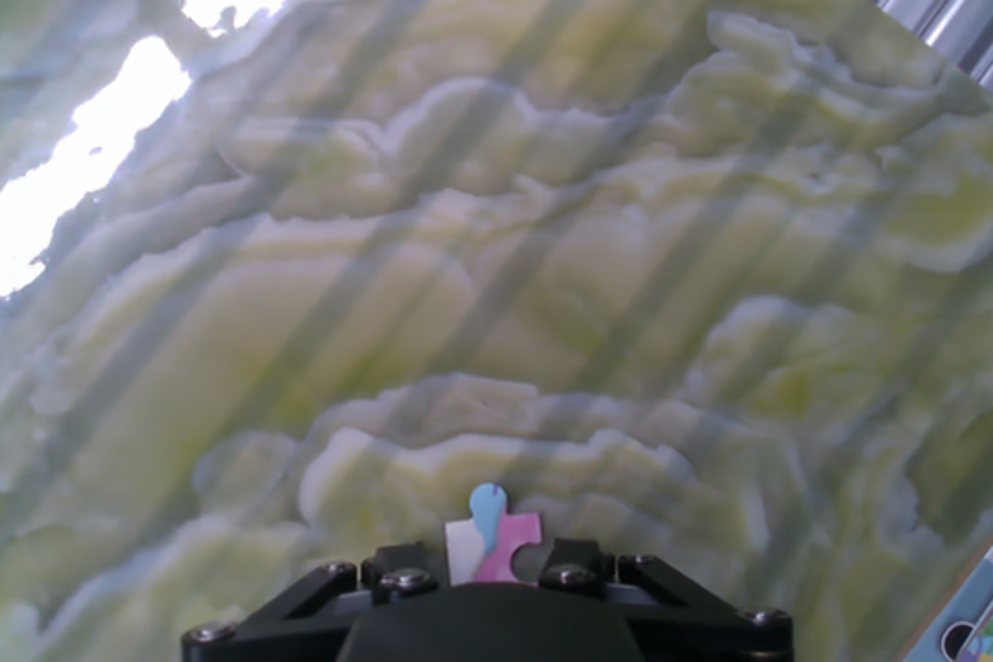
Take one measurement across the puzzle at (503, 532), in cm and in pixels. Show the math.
True size ≈ 2.9 cm
Opposite edges: (445, 535), (539, 531)
Size in pixels = sqrt((539 - 445)^2 + (535 - 531)^2) = 94 px
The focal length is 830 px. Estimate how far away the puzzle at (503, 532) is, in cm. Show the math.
Distance = focal length * true size / size in pixels = 830 * 2.9 / 94 = 25.6 cm
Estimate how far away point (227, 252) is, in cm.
26.4
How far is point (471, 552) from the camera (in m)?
0.258
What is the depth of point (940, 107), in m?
0.273
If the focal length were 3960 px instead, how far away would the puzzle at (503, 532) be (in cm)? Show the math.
Distance = focal length * true size / size in pixels = 3960 * 2.9 / 94 = 122.2 cm
